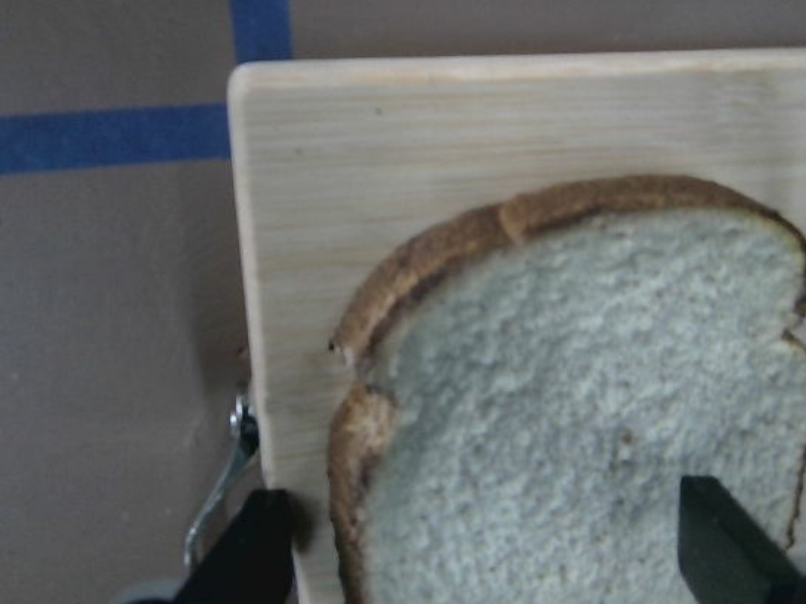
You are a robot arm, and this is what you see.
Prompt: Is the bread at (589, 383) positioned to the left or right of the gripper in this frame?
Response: right

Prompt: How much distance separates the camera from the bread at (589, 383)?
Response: 130 millimetres

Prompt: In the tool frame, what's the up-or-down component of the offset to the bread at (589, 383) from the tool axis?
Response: 36 millimetres up

